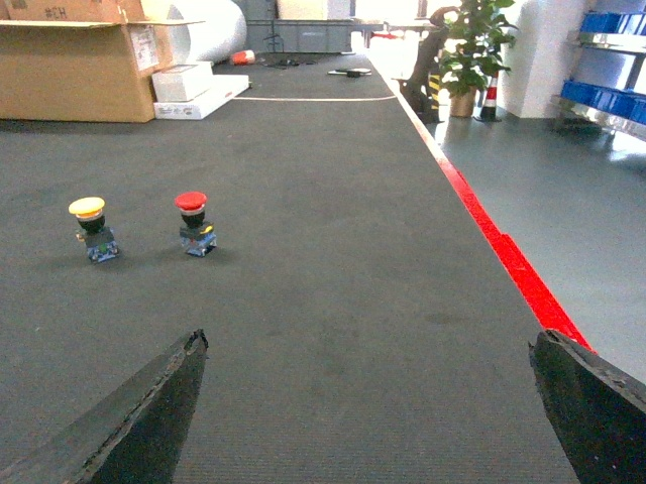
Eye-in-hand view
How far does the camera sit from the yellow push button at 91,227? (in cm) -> Roughly 49.6 cm.
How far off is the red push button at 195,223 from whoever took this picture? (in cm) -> The depth is 51.5 cm.
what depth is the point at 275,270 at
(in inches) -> Around 20.1 in.
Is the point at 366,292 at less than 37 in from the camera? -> yes
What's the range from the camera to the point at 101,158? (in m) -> Its depth is about 0.884 m.
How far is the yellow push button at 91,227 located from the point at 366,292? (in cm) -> About 34.6 cm, straight-line.
